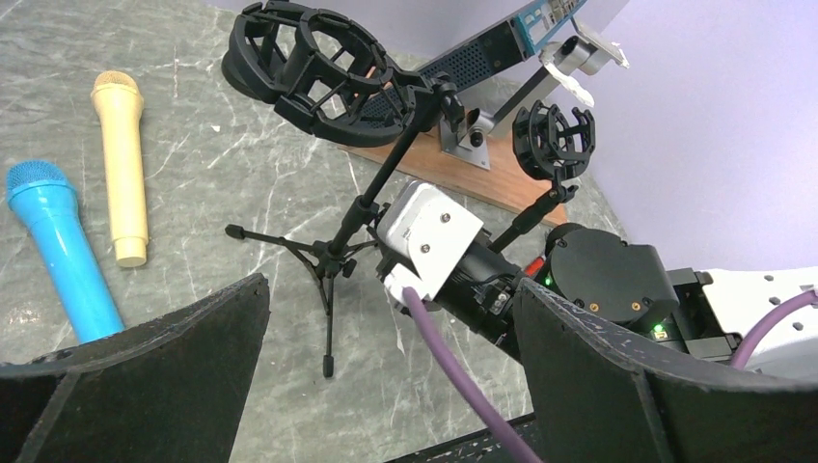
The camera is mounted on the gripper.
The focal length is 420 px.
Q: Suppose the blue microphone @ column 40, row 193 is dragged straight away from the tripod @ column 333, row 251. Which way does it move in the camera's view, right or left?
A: left
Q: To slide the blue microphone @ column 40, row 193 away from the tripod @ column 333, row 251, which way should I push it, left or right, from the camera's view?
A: left
